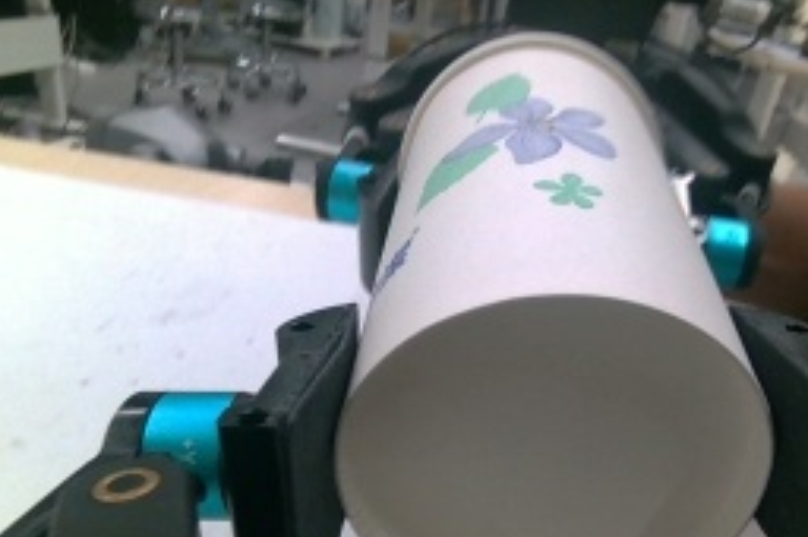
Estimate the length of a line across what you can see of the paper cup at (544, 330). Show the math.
Actual size ≈ 5.0 cm
Endpoints: (344, 409), (705, 267)
Apparent size = sqrt((705 - 344)^2 + (409 - 267)^2) = 388 px
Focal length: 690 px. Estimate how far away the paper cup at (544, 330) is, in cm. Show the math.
Depth = focal length * actual size / apparent size = 690 * 5.0 / 388 = 8.9 cm
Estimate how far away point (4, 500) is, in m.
0.229
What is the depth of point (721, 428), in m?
0.082
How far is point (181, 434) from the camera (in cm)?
8.0
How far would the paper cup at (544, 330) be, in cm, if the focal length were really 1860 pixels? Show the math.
Depth = focal length * actual size / apparent size = 1860 * 5.0 / 388 = 24.0 cm
